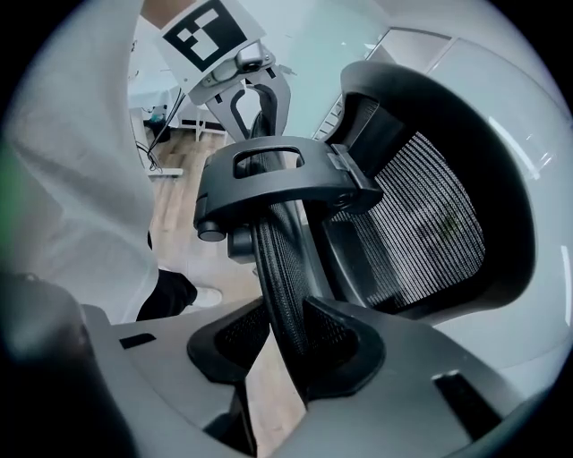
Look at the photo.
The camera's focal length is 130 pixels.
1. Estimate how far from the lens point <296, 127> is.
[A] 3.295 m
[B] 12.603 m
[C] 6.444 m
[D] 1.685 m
D
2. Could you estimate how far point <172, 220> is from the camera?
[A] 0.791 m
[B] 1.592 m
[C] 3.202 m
A
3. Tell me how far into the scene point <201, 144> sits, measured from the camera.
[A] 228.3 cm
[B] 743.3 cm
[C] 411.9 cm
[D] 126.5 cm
D
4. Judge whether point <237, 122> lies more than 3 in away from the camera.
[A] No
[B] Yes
B
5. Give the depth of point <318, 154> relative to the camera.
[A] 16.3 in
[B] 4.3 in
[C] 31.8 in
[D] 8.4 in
B
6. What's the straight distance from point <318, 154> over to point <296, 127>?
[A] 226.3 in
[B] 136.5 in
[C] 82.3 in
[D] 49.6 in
C
